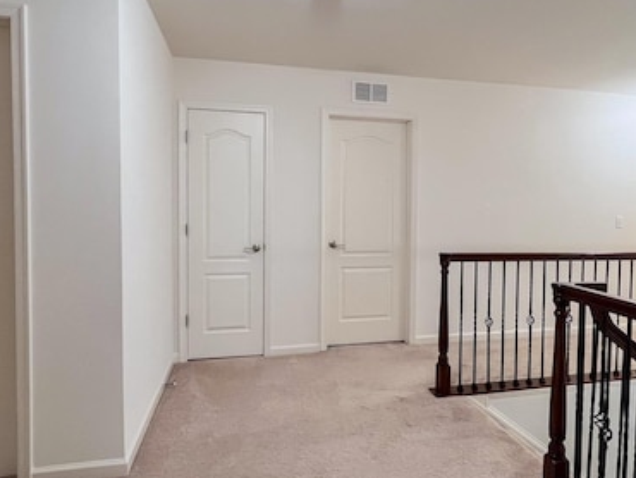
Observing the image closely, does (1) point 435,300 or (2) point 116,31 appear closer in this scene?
(2) point 116,31

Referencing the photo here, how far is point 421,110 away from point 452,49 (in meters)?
0.84

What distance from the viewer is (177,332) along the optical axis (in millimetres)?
3955

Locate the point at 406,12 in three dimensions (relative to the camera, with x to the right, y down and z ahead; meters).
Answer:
(0.55, -1.38, 2.82)

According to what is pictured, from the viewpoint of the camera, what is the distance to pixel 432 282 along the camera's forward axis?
429cm

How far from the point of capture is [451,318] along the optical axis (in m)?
4.34

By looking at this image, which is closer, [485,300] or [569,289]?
[569,289]

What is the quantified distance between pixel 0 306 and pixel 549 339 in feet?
14.1

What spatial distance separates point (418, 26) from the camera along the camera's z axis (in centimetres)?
302

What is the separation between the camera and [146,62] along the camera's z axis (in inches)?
112

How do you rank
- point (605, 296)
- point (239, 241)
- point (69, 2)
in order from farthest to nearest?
point (239, 241), point (69, 2), point (605, 296)

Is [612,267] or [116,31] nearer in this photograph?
[116,31]

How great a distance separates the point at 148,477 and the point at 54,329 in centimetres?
81

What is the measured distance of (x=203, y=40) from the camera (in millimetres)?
3433

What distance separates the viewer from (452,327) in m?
4.37

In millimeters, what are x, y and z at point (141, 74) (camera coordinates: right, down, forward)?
(-973, -922, 2719)

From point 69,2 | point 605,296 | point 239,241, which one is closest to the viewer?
point 605,296

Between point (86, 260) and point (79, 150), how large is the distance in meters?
0.50

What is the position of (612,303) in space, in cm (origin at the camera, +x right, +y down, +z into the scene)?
(111, 24, 171)

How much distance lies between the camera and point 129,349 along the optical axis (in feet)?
8.03

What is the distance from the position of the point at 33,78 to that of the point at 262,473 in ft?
6.79

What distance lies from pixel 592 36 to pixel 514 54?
0.55 metres

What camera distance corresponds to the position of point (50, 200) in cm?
221
